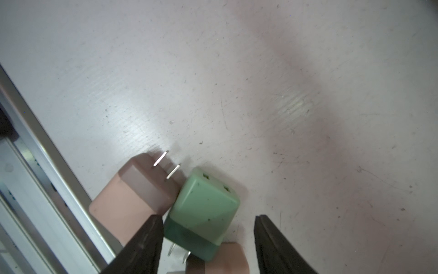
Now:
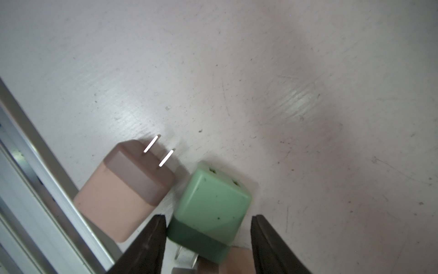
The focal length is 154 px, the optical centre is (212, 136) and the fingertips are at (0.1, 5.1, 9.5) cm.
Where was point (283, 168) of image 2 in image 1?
[276, 176]
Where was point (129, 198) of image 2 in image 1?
[139, 207]
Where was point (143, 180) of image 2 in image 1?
[152, 191]
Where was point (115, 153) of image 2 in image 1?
[128, 166]
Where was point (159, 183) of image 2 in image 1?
[166, 195]
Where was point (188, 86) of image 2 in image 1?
[190, 103]
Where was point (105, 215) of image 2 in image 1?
[117, 221]
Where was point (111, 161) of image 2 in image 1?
[125, 174]
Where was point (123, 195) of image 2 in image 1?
[133, 204]
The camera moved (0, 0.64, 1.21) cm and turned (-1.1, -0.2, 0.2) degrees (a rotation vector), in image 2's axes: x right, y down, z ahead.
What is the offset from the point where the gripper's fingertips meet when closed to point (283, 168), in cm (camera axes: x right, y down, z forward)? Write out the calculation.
Match in image 1: (276, 176)
Lens distortion: small
Without the rotation = (276, 176) rotated by (1.1, 0.2, -0.2) degrees = (276, 173)
Disparity in x = 276 − 283 = -7 px, too small to triangulate
Depth ≈ 12.0 cm
Right of the camera ≈ 5.6 cm
Down from the camera ≈ 2.3 cm
From the fingertips = (right, down, depth) − fingertips = (5.6, 2.3, 12.0) − (0.1, 5.1, 9.5) = (5.5, -2.8, 2.5) cm
Is that point where the fingertips would close? no
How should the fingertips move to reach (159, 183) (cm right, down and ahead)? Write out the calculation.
Match in image 1: (166, 195)
Lens distortion: small
Without the rotation = (166, 195) rotated by (1.1, 0.2, -0.2) degrees = (167, 192)
Disparity in y = 192 − 183 = 9 px, too small to triangulate
Depth ≈ 9.2 cm
Right of the camera ≈ -3.2 cm
Down from the camera ≈ 2.6 cm
From the fingertips = (right, down, depth) − fingertips = (-3.2, 2.6, 9.2) − (0.1, 5.1, 9.5) = (-3.3, -2.5, -0.3) cm
Is that point where the fingertips would close? no
